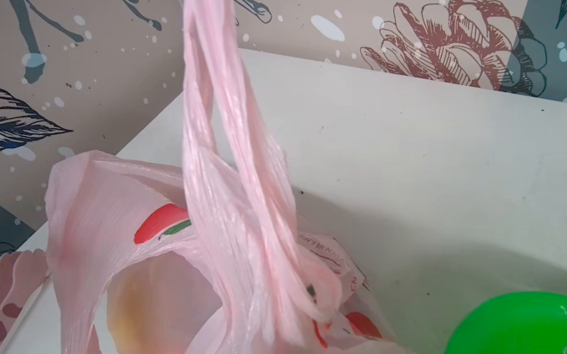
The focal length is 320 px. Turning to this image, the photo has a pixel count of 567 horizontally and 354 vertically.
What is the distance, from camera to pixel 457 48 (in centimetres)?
46.4

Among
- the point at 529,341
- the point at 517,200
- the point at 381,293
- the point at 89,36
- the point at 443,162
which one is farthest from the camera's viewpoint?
the point at 89,36

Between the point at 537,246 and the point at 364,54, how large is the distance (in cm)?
37.9

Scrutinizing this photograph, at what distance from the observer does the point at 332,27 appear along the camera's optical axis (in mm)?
558

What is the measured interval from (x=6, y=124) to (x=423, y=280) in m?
0.578

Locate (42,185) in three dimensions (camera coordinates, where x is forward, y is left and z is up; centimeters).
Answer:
(53.7, 37.8, -1.5)

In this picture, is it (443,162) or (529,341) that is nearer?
(529,341)

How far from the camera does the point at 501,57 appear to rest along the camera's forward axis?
43.9 cm

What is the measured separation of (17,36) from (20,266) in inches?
11.53

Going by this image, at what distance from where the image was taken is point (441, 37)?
1.538ft

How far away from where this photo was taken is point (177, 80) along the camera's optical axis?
27.49 inches

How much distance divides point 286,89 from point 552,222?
0.410 m

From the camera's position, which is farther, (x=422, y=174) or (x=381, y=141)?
(x=381, y=141)

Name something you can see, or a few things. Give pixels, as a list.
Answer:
- twisted handle strip (204, 69)

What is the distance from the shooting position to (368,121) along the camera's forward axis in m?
0.469

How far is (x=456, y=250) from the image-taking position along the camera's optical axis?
0.319 metres

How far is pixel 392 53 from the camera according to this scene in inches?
20.67

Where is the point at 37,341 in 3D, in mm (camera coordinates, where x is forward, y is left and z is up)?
(363, 270, -171)
